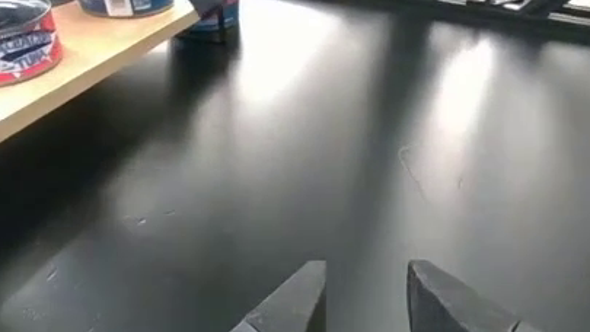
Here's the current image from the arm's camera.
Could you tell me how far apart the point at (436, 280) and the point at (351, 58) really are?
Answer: 39.6 cm.
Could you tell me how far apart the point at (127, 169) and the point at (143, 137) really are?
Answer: 3.9 cm.
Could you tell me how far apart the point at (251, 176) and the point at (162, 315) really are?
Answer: 11.3 cm.
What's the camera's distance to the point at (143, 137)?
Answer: 34.9 cm.
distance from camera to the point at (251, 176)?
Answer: 31.1 cm.
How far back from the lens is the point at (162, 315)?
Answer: 22.3 cm.
